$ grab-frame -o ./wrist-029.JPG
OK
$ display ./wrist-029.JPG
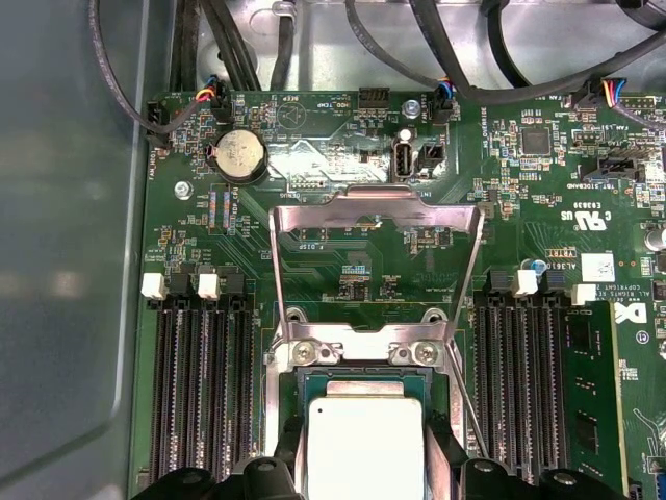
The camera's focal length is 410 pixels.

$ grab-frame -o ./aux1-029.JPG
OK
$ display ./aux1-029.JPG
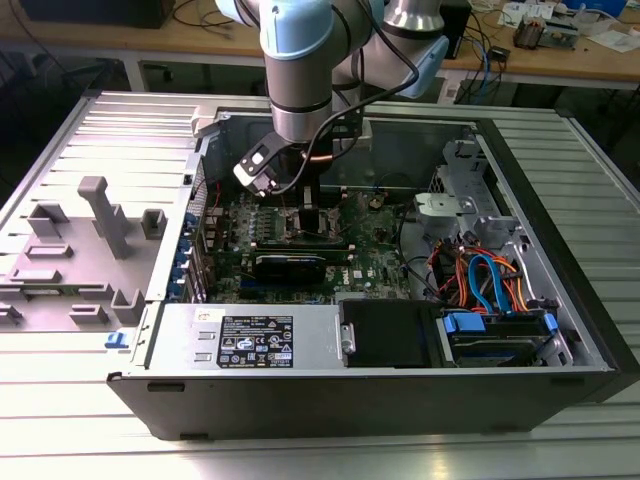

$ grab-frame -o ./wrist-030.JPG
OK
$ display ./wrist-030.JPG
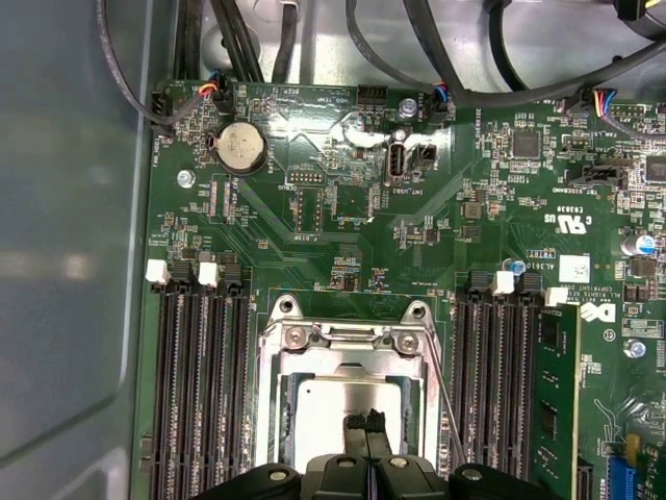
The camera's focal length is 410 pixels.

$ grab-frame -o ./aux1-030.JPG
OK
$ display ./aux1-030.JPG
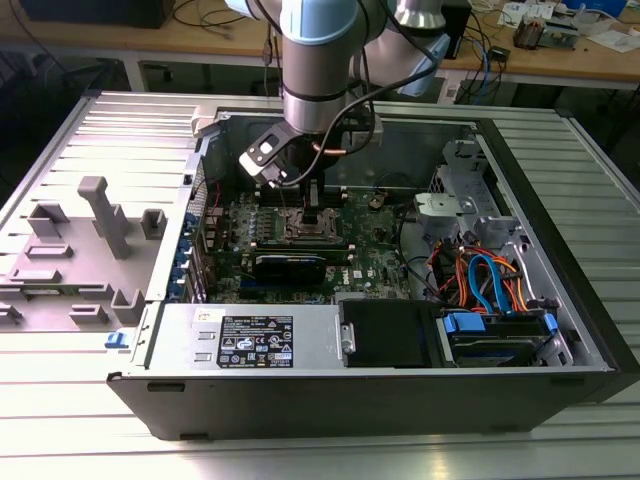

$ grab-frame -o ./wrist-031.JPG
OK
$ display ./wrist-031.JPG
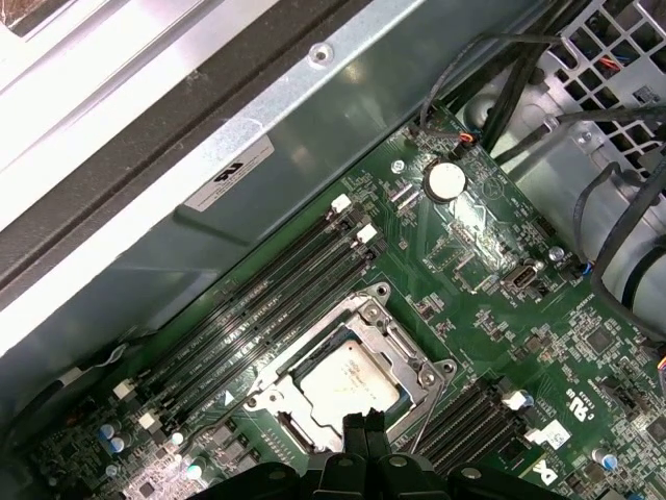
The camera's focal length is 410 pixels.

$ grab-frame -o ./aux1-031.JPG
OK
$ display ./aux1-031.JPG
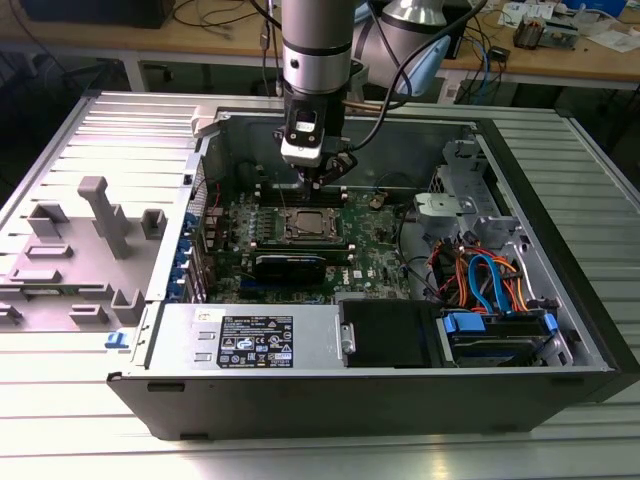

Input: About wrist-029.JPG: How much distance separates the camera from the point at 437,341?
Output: around 158 mm
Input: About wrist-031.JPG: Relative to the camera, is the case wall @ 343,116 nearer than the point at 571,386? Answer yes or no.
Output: yes
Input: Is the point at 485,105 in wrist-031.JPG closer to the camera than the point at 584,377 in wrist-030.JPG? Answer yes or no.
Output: no
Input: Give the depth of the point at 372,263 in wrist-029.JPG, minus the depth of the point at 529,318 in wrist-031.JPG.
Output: -61 mm
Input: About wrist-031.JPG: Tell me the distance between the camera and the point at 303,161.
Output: around 165 mm
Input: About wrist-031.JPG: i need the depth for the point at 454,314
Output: around 227 mm
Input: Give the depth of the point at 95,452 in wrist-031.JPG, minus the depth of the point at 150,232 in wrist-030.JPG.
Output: 47 mm
